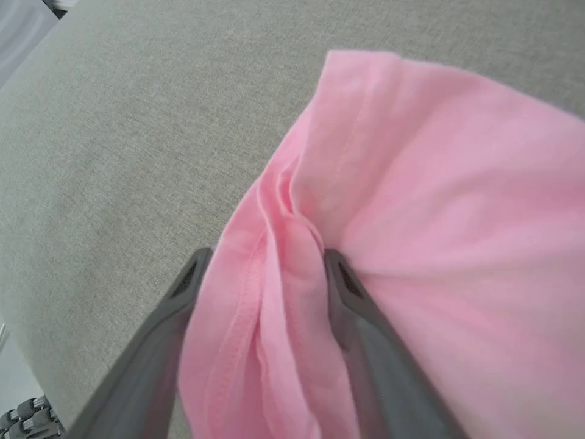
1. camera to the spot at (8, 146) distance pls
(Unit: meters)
0.241 meters
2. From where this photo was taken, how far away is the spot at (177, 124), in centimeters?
18.0 centimeters
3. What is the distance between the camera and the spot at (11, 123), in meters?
0.253 meters
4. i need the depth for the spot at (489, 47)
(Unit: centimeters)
15.3 centimeters
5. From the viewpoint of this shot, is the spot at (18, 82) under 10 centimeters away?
No
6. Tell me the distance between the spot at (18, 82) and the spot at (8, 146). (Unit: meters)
0.093 meters
